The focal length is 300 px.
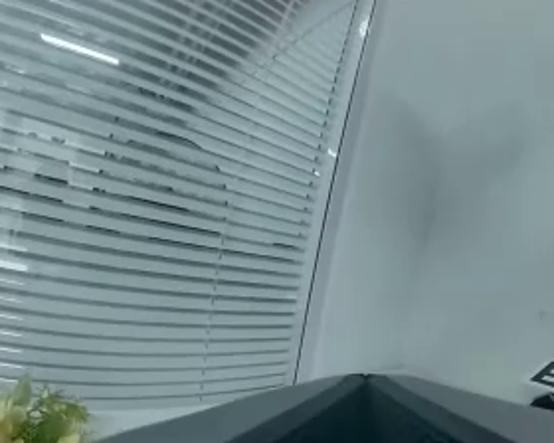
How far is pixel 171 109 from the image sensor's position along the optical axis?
427 millimetres

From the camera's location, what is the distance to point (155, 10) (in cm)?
39.7

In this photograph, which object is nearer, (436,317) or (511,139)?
(511,139)

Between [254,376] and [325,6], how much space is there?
697 mm

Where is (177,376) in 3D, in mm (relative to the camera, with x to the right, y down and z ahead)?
(-164, 234, 447)

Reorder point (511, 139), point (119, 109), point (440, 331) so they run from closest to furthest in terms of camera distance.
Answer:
point (119, 109)
point (511, 139)
point (440, 331)

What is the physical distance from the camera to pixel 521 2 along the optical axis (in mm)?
457

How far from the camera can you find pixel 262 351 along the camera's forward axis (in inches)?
19.98

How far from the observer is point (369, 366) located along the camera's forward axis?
596mm

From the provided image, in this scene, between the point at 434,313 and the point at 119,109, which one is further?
the point at 434,313

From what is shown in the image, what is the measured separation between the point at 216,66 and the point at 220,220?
23.5 cm

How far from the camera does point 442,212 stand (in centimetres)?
60.9

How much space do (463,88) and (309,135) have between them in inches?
16.51

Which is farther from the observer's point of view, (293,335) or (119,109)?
(293,335)

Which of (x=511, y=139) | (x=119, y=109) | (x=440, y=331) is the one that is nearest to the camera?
(x=119, y=109)

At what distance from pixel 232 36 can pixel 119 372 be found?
0.527 meters

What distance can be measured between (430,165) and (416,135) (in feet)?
0.272

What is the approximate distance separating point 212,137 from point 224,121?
0.031 meters

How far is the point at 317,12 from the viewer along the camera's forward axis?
0.506m

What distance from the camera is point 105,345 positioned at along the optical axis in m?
0.406

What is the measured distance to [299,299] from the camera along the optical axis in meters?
0.534

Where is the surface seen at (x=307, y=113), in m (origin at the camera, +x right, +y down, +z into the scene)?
(0.048, -0.193, 0.522)

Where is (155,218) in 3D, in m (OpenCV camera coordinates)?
(-0.171, -0.004, 0.432)
